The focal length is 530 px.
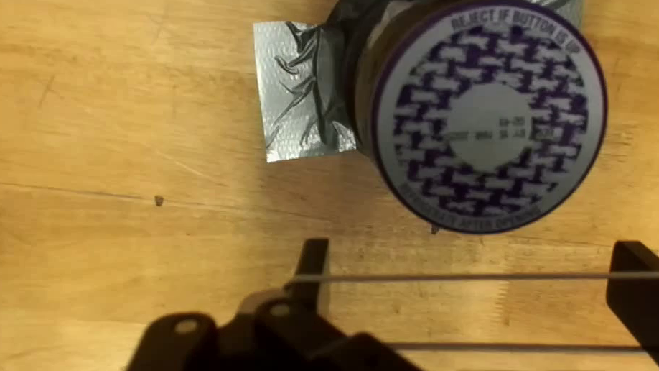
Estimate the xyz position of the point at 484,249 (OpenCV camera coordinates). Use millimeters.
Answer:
(91, 37, 303)

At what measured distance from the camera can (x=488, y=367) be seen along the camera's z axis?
331 millimetres

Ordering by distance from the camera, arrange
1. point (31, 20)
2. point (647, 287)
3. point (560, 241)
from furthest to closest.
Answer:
point (560, 241) → point (31, 20) → point (647, 287)

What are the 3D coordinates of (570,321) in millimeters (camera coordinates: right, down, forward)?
(150, 85, 318)

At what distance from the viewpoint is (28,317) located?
0.322m

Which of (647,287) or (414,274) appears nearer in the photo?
(647,287)

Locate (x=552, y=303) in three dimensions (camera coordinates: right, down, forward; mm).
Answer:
(137, 72, 314)

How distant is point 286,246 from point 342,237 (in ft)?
0.108

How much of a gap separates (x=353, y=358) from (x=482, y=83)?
0.081 m

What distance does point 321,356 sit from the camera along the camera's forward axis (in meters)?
0.093

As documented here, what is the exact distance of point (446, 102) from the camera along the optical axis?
13.7cm

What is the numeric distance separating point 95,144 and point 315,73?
12.1 centimetres

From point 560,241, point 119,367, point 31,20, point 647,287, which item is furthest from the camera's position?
point 119,367

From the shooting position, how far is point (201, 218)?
11.79 inches

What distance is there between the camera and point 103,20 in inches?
10.45

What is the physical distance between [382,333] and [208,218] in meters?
0.126

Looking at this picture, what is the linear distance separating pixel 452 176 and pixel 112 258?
0.759ft

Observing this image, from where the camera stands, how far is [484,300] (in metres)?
0.314

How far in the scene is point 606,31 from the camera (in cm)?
26.0

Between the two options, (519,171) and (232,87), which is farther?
(232,87)

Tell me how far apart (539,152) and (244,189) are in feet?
0.606

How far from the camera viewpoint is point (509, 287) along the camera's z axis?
0.311 meters

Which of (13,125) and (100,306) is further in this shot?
(100,306)
